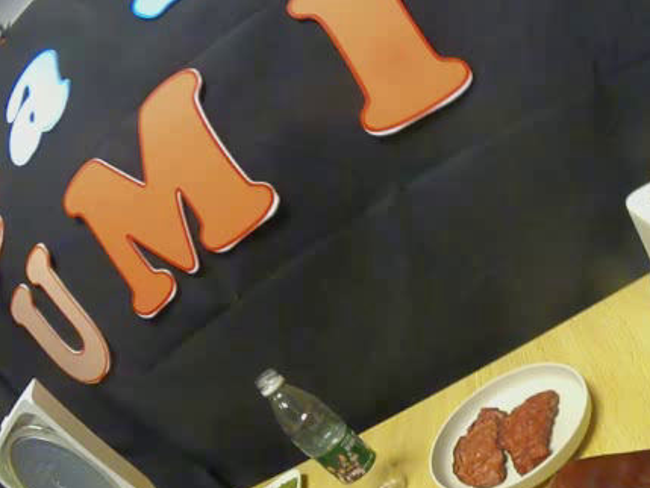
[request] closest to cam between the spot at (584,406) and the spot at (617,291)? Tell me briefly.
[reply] The closer one is the spot at (584,406).
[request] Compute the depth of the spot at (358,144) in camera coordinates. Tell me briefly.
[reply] Approximately 65.0 centimeters.
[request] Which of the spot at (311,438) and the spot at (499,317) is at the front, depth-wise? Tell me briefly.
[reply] The spot at (311,438), it seems.
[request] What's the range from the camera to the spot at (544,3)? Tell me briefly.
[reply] About 52.9 centimeters from the camera.
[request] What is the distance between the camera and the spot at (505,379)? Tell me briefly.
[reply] 52.0 centimeters from the camera.
